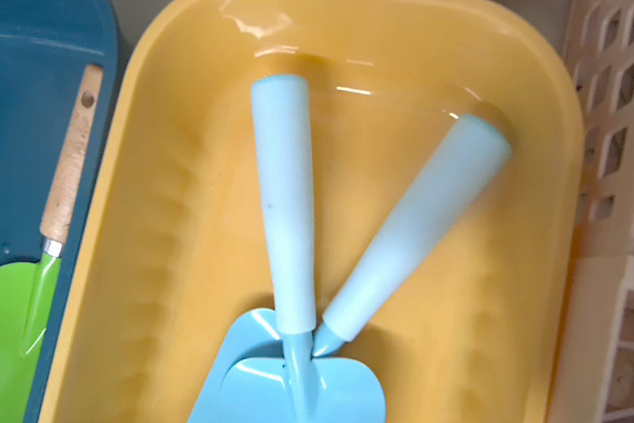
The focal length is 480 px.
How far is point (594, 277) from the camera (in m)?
0.136
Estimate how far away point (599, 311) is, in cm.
12.8
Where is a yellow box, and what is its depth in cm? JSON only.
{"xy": [406, 56], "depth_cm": 20.5}
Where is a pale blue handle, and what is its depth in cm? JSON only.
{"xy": [471, 154], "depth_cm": 19.0}
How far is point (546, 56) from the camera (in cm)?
15.7
